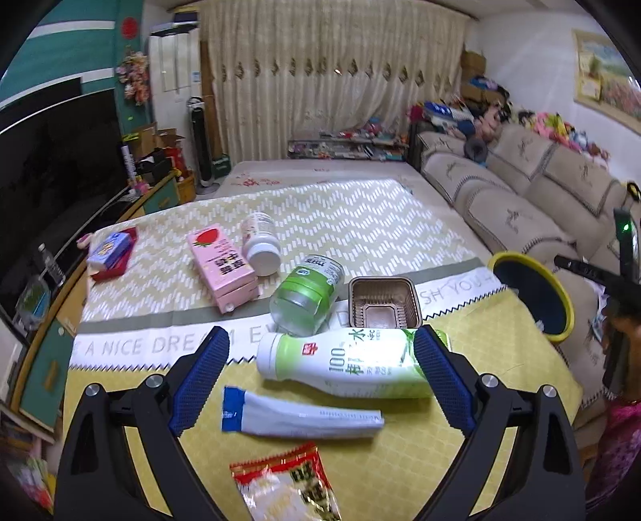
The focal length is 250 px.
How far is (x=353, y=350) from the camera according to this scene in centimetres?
16.3

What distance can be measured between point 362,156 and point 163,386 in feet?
8.21

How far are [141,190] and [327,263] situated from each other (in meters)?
1.73

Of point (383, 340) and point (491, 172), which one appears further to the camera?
point (491, 172)

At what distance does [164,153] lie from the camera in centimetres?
159.9

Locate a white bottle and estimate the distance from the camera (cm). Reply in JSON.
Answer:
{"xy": [260, 244], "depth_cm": 26.8}

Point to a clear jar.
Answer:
(308, 293)

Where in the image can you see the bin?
[533,296]

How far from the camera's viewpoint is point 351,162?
7.234 feet

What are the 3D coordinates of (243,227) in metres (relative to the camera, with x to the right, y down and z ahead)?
(-0.096, -0.048, 0.304)

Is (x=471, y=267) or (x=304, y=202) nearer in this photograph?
(x=471, y=267)

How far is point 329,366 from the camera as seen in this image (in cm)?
15.8

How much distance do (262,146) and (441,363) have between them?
2843mm

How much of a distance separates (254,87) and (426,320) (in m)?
2.75

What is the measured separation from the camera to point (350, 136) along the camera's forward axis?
7.514ft

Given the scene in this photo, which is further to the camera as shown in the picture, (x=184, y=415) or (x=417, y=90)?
(x=417, y=90)

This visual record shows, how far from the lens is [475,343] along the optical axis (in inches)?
8.47

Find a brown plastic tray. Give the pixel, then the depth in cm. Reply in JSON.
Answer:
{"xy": [384, 301], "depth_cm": 25.8}

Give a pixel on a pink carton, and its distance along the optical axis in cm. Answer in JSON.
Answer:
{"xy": [222, 264], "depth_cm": 24.6}

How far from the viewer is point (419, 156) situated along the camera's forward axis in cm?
203.2

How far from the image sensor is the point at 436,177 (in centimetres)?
170.3

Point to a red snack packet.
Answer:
[289,489]

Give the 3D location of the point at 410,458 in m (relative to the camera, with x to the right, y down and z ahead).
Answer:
(0.072, 0.151, 0.137)
